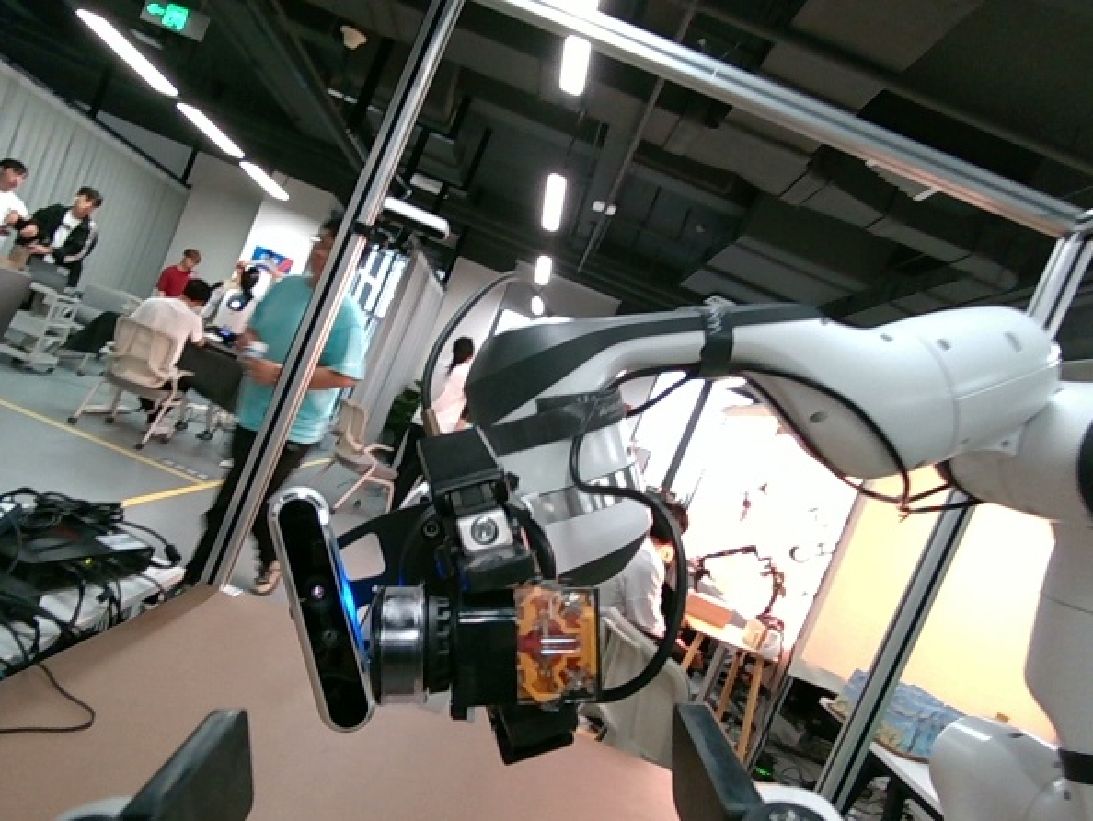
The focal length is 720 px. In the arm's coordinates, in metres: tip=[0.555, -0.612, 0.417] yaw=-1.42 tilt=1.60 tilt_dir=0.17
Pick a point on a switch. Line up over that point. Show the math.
Switch: at (556, 645)
Spot straight below the gripper: below the image
Gap right in the image ≈ 0.043 m
Gap up in the image ≈ 0.163 m
Image right, in the arm's axes = (cos(yaw), sin(yaw)) = (cos(-1.42), sin(-1.42)) = (0.150, -0.989)
Image up, in the arm's axes = (-sin(yaw), cos(yaw)) = (0.989, 0.150)
Move = gap right × image right + gap up × image up = 0.043 × (0.150, -0.989) + 0.163 × (0.989, 0.150) = (0.168, -0.018) m
New position = tip + move = (0.555, -0.612) + (0.168, -0.018) = (0.723, -0.630) m
Distance to move = √(0.168² + (-0.018)²) = 0.169 m
Lined up already (within 0.02 m)? 0.169 ≥ 0.02, so no
